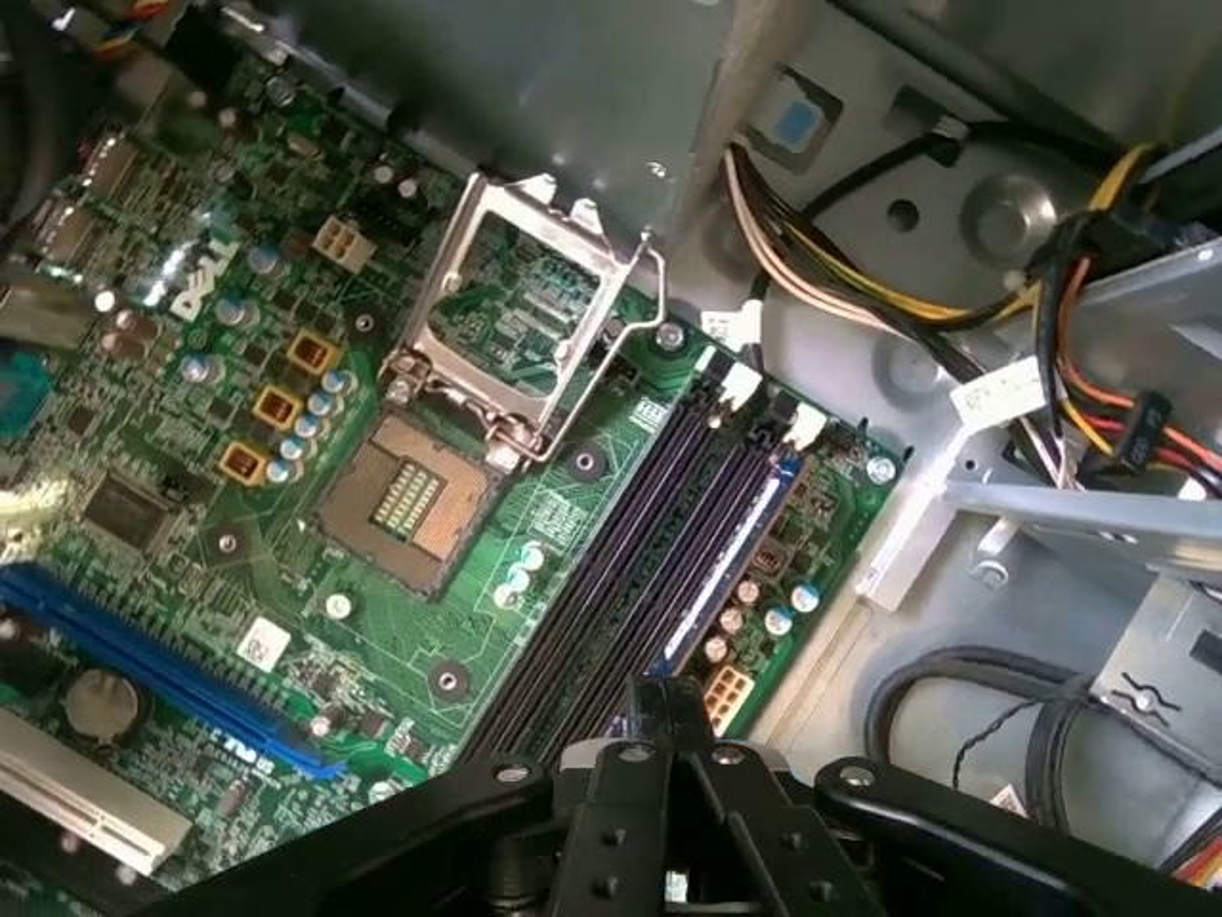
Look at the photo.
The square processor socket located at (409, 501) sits twenty-two centimetres from the camera.
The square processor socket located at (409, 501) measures four centimetres across.
